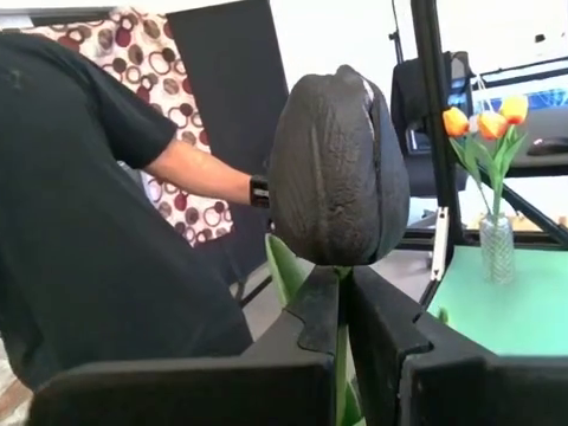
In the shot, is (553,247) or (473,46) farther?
(473,46)

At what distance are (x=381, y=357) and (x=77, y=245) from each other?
66.5 centimetres

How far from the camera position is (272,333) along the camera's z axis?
6.6 centimetres

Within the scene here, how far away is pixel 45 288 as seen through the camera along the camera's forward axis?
61.6 cm

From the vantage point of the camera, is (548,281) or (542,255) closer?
(548,281)

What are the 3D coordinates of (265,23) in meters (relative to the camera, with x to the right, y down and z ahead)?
(-0.115, -1.238, 2.514)

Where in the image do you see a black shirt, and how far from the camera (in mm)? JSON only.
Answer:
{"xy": [58, 188], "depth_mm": 628}

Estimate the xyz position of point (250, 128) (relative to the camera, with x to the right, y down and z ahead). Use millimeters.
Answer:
(-219, -567, 2606)

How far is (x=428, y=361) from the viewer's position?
0.180 feet

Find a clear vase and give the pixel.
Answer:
[497,246]

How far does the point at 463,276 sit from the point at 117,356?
636mm

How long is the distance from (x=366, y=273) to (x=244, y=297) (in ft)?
8.73

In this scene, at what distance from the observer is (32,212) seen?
60.7 centimetres

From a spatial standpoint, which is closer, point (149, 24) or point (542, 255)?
point (542, 255)

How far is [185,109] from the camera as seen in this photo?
2353 millimetres

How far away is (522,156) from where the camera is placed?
1.04 meters

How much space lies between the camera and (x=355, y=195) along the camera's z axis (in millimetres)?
88

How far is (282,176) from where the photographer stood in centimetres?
9.6

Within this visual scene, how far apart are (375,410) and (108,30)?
2372 millimetres

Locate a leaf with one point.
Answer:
(286, 271)

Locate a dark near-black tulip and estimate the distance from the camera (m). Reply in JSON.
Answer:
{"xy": [335, 166], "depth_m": 0.087}
